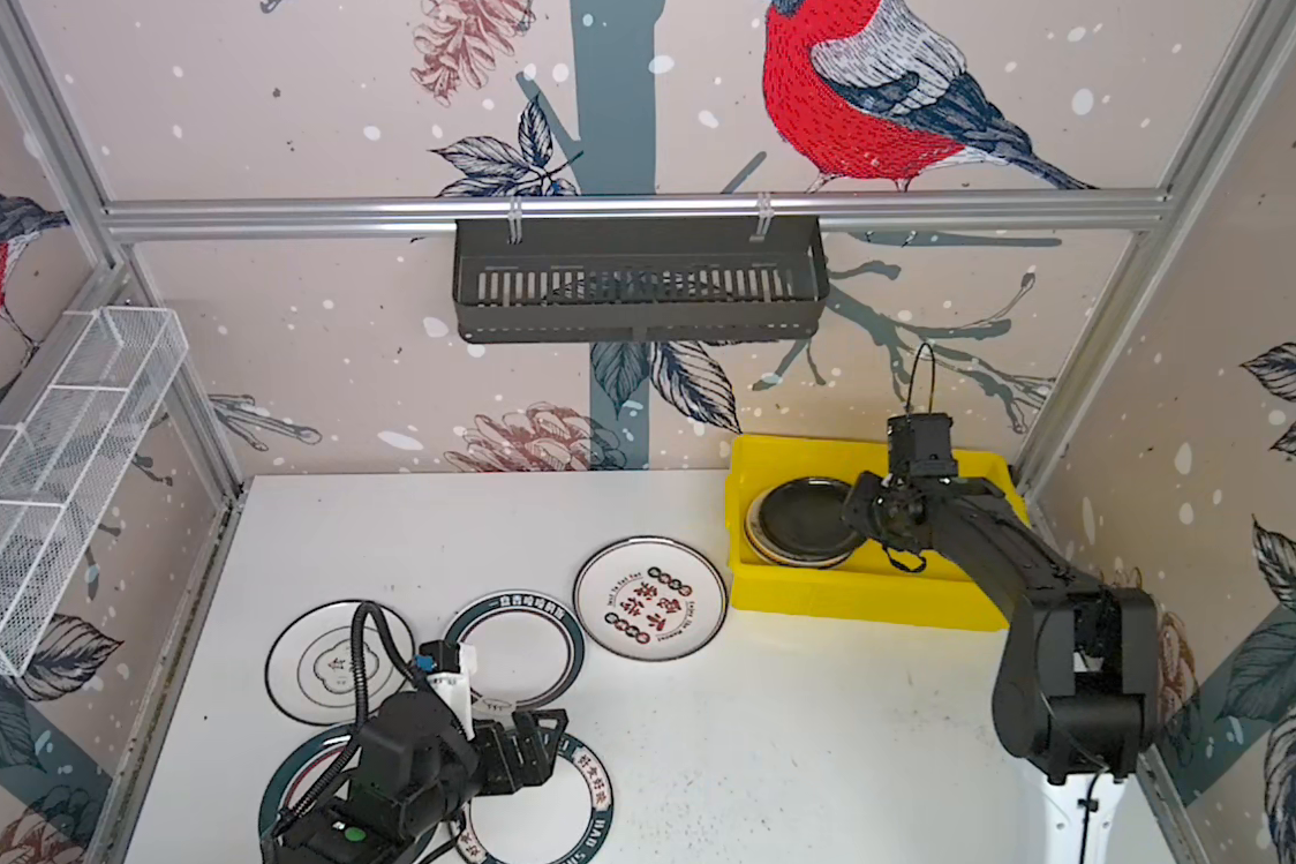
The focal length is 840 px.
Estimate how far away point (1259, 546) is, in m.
0.832
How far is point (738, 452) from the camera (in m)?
1.177
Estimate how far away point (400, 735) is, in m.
0.638
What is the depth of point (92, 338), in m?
0.910
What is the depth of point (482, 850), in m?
0.875
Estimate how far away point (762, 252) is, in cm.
96.4
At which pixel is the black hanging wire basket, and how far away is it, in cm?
(646, 278), 109.3 cm
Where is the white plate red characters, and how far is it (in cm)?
(645, 598), 110.4 cm
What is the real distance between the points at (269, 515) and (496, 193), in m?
0.570
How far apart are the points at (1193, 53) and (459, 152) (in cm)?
77.5
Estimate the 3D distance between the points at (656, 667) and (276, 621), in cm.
49.1
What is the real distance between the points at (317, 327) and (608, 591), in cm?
52.0
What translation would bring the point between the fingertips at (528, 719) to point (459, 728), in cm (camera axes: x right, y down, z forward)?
-5.9, -0.6, -7.2
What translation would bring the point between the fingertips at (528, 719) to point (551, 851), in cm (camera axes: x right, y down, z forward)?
2.2, 14.5, 2.9
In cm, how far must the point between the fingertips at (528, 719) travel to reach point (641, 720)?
19.0
